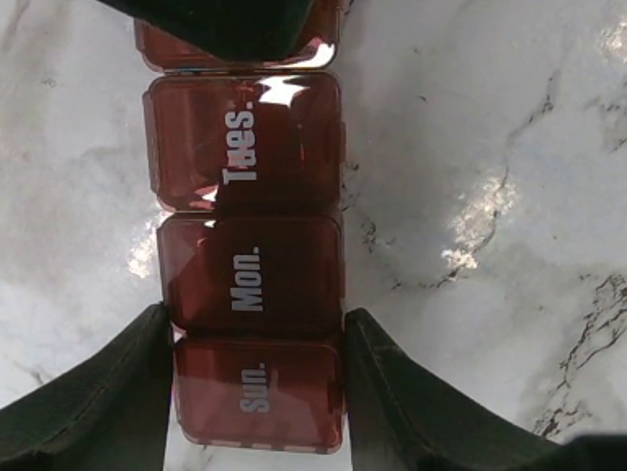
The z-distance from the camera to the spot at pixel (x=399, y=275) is 15.7 cm.
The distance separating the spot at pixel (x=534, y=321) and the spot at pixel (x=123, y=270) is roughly 10.4 cm.
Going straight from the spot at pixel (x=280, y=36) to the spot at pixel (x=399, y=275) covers 7.3 cm.
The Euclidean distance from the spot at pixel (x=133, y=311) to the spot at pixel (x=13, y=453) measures 10.1 cm.
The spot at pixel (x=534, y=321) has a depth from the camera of 15.8 cm.
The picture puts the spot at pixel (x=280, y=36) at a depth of 10.4 cm.
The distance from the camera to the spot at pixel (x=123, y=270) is 16.4 cm.
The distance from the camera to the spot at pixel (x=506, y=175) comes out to 14.7 cm.
